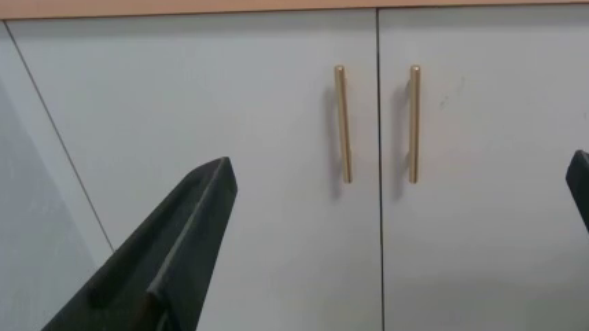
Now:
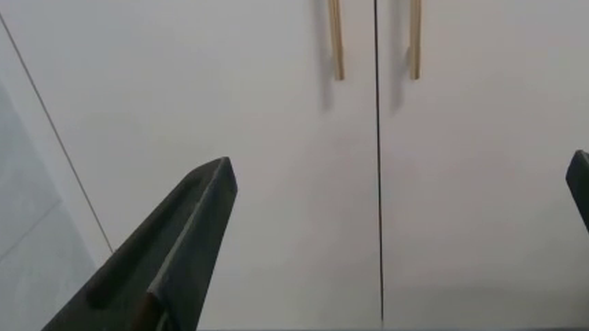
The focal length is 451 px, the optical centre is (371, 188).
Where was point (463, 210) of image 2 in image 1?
[457, 279]
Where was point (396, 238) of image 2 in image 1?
[397, 300]
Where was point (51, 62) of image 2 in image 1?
[94, 161]
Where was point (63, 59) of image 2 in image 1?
[105, 159]
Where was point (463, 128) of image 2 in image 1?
[456, 214]
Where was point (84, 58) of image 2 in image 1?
[123, 158]
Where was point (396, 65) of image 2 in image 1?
[397, 165]
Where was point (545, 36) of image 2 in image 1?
[528, 144]
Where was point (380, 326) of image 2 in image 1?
out of view
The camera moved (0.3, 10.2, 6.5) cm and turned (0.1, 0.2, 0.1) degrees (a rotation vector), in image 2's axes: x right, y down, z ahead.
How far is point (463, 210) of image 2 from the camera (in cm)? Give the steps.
Same point in image 1: (457, 279)
Lens distortion: small
Corrected for the turn = (457, 279) rotated by (-0.1, -0.2, -0.1) degrees = (456, 280)
Disparity in y = 280 - 210 = 70 px
Pixels from centre = 280 - 188 = 92 px
Depth = (focal length · move down - pixels from centre · move ahead) / disparity = (451 · 10.2 - 92 · 6.5) / 70 = (4600.2 - 598) / 70 = 4002.2 / 70 = 57.2 cm
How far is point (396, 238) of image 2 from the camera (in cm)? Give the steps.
Same point in image 1: (397, 300)
Lens distortion: small
Corrected for the turn = (397, 300) rotated by (-0.1, -0.2, -0.1) degrees = (396, 301)
Disparity in y = 301 - 238 = 63 px
Pixels from centre = 301 - 188 = 113 px
Depth = (focal length · move down - pixels from centre · move ahead) / disparity = (451 · 10.2 - 113 · 6.5) / 63 = (4600.2 - 734.5) / 63 = 3865.7 / 63 = 61.4 cm
